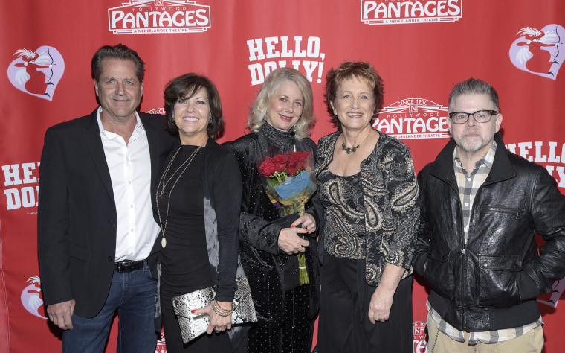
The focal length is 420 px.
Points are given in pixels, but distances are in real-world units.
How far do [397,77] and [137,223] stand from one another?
7.70 feet

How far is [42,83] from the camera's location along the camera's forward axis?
3.55m

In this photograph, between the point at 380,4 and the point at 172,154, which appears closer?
the point at 172,154

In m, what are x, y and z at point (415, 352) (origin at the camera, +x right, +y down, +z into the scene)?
(1.20, 1.59, 3.83)

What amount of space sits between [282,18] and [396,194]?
1881 millimetres

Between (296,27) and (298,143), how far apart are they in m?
1.16

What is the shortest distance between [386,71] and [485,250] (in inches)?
70.3

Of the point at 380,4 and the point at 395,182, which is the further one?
the point at 380,4

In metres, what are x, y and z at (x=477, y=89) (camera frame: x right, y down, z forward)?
(1.10, -0.49, 2.38)

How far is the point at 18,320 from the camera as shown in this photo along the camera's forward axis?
12.3 feet

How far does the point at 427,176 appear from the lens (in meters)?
2.62

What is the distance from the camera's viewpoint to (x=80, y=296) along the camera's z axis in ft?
8.82

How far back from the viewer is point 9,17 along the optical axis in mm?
3490

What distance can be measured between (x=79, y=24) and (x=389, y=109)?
270 centimetres

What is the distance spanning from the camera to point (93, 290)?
268 cm

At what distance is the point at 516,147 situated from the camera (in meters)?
3.54

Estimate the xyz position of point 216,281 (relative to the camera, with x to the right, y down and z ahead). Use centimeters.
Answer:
(-38, 61, 246)

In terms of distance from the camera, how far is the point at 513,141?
3.54 metres

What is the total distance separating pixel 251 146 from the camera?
277 cm

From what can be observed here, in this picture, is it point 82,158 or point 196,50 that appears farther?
point 196,50

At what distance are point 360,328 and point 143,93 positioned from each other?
254 centimetres
